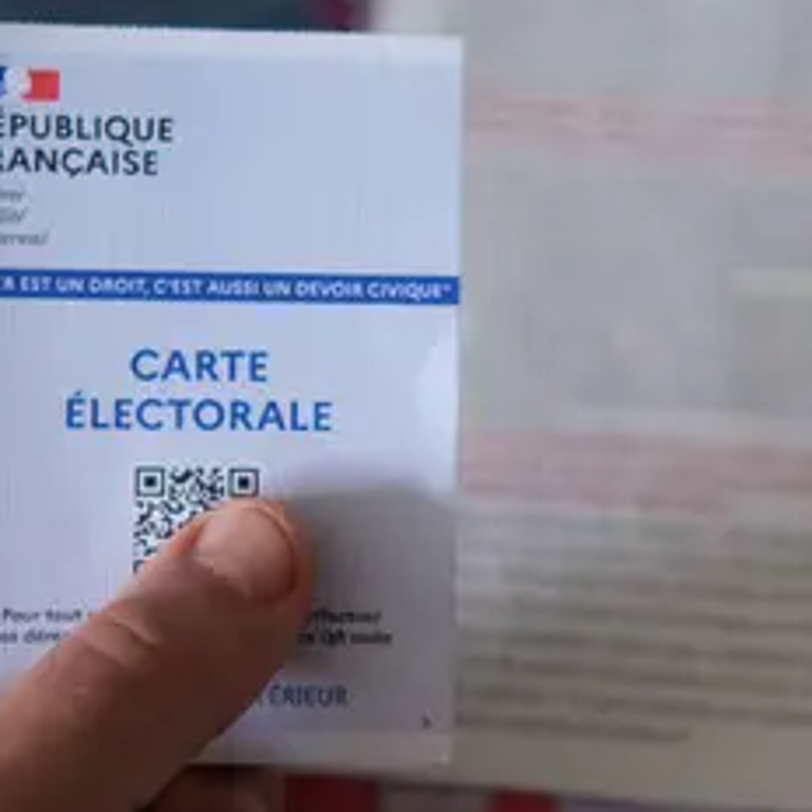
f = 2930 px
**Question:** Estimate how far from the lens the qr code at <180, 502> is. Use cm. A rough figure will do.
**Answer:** Approx. 42 cm.

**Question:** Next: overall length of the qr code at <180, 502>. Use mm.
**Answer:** Approx. 20 mm.

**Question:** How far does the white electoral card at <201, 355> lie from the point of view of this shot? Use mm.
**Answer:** Approx. 413 mm.

